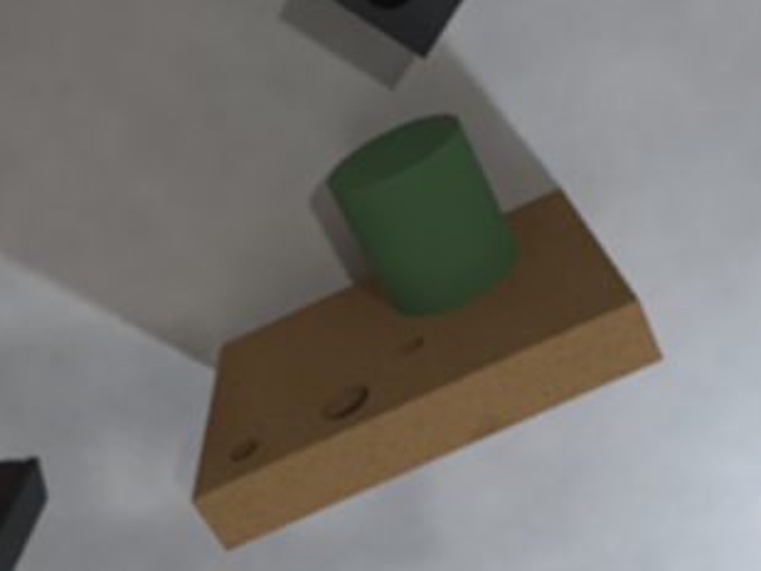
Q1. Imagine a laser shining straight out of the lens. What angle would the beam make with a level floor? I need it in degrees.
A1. 65 degrees.

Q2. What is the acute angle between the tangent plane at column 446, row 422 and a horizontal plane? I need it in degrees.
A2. 0 degrees.

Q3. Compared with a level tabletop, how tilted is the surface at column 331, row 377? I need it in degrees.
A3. 90 degrees.

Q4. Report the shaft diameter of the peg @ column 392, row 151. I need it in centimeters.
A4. 4.6 cm.

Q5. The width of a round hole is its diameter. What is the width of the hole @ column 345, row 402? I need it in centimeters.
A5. 1.6 cm.

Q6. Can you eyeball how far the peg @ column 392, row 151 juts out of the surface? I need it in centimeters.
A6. 4.8 cm.

